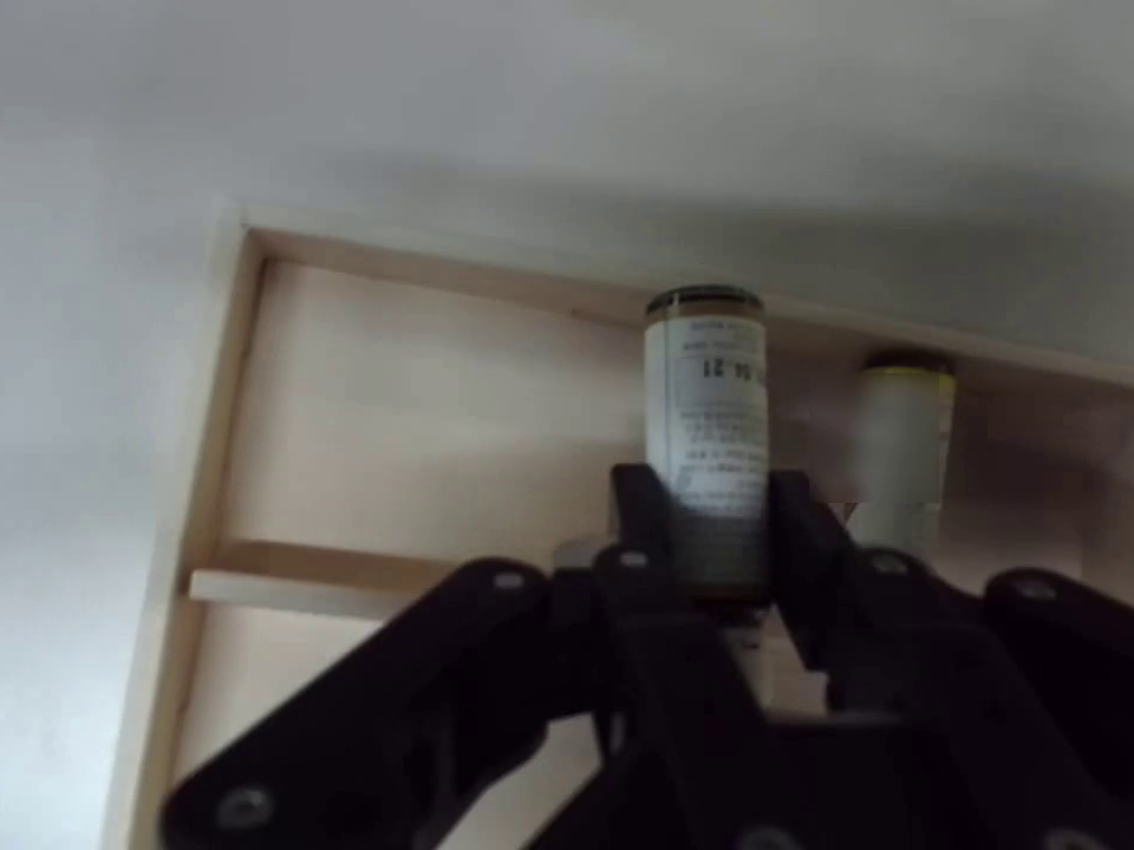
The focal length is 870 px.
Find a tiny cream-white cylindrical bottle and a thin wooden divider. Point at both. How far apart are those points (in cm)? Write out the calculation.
Tiny cream-white cylindrical bottle: pixel (705, 401), depth ≈ 16.3 cm
Thin wooden divider: pixel (293, 590), depth ≈ 20.3 cm
Gap in the image plane ≈ 10.0 cm
Depth gap = 20.3 - 16.3 = 4.0 cm
Distance = √(gap in the image plane² + depth gap²) = √(10.0² + 4.0²) = 10.8 cm
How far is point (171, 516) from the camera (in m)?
0.205
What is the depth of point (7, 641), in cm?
20.5
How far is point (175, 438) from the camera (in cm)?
21.5
